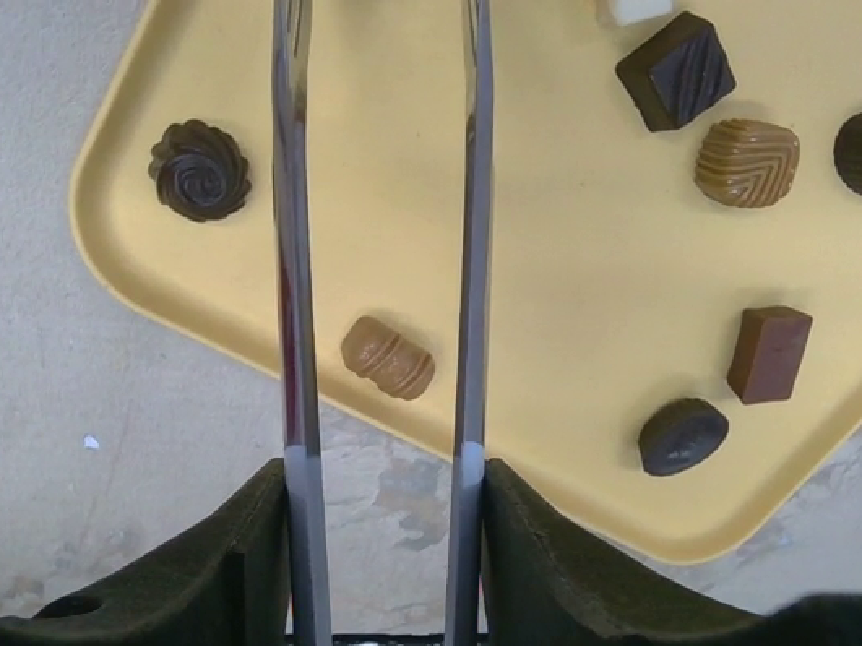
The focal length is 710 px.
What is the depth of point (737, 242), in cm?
25.7
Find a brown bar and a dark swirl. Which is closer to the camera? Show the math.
Brown bar: at (768, 351), depth ≈ 26.4 cm
Dark swirl: at (200, 171), depth ≈ 20.0 cm
Compare the depths: 20.0 < 26.4
Closer: dark swirl
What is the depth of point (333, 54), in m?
0.206
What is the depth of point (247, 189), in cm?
21.6
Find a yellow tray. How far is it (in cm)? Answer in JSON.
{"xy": [539, 325], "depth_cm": 26.1}
